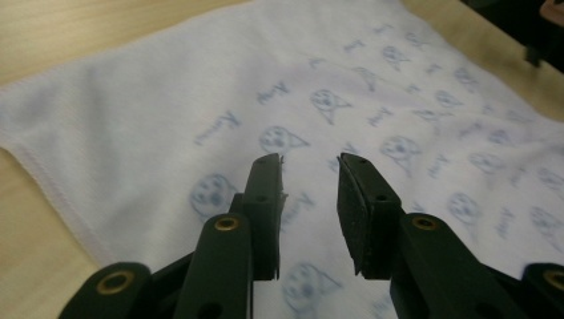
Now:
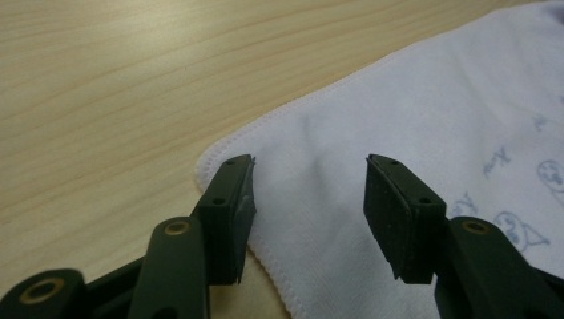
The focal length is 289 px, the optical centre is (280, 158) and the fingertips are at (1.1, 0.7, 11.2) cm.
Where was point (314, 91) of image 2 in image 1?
[107, 49]
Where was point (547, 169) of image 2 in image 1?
[320, 96]
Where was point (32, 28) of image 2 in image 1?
out of view
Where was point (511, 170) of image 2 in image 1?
[289, 98]
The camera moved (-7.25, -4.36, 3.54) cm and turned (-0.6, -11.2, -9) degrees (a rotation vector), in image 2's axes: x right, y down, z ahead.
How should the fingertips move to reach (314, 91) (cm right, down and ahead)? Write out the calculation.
In image 1: (107, 49)
Lens distortion: small
Corrected for the turn = (107, 49) rotated by (0.6, 11.2, 9) degrees = (193, 35)
Parallax in x = 193 - 314 = -121 px
Pixels from centre = 193 - 280 = -87 px
Depth = (focal length · move right - pixels from centre · move ahead) / parallax = (289 · (-7.25) - (-87) · 3.54) / (-121) = (-2095.25 - (-307.98)) / (-121) = -1787.27 / (-121) = 14.8 cm
Right of the camera = (x - centre x) · depth / focal length = (314 - 280) · 14.8 / 289 = 1.7 cm
Down from the camera = (y - centre y) · depth / focal length = (91 - 158) · 14.8 / 289 = -3.4 cm
From the fingertips = (right, down, depth) - fingertips = (1.7, -3.4, 14.8) - (1.1, 0.7, 11.2) = (0.6, -4.1, 3.6) cm
Between the fingers? no
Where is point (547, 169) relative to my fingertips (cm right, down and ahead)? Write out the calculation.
In image 1: (320, 96)
Lens distortion: small
Corrected for the turn = (320, 96) rotated by (0.6, 11.2, 9) degrees = (390, 102)
Parallax in x = 390 - 547 = -157 px
Pixels from centre = 390 - 280 = 110 px
Depth = (focal length · move right - pixels from centre · move ahead) / parallax = (289 · (-7.25) - 110 · 3.54) / (-157) = (-2095.25 - 389.4) / (-157) = -2484.65 / (-157) = 15.8 cm
Right of the camera = (x - centre x) · depth / focal length = (547 - 280) · 15.8 / 289 = 14.6 cm
Down from the camera = (y - centre y) · depth / focal length = (169 - 158) · 15.8 / 289 = 0.6 cm
From the fingertips = (right, down, depth) - fingertips = (14.6, 0.6, 15.8) - (1.1, 0.7, 11.2) = (13.5, -0.1, 4.6) cm
Between the fingers? no
